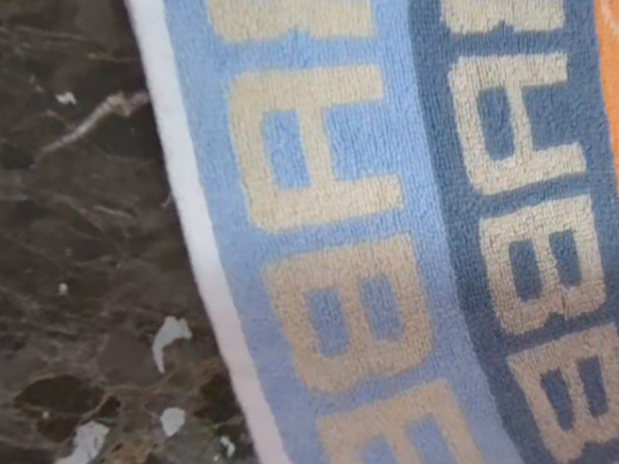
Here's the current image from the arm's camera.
The distance between the lens and pixel (x=157, y=18) is 16.5 cm.
The camera is separated from pixel (x=576, y=131) by 19.1 cm.
The distance from the camera to pixel (x=399, y=246) is 17.6 cm.
From where the picture was taken, pixel (x=389, y=120) is about 17.9 cm away.
Measured point to point, pixel (x=576, y=131) and pixel (x=157, y=18) are 11.8 cm apart.
The distance from the camera to pixel (x=125, y=454) is 16.1 cm.
In camera coordinates, pixel (x=19, y=267) has a depth of 16.3 cm.
